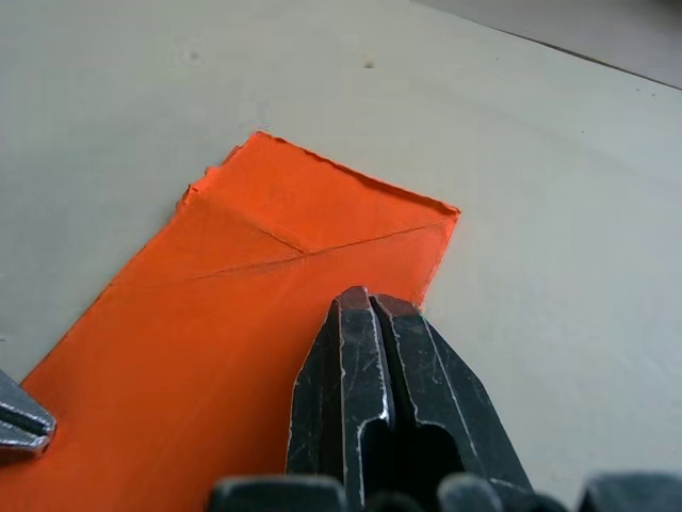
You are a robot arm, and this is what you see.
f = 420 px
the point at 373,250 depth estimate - 12.1 centimetres
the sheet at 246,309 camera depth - 11.0 centimetres
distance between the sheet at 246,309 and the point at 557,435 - 8.1 centimetres
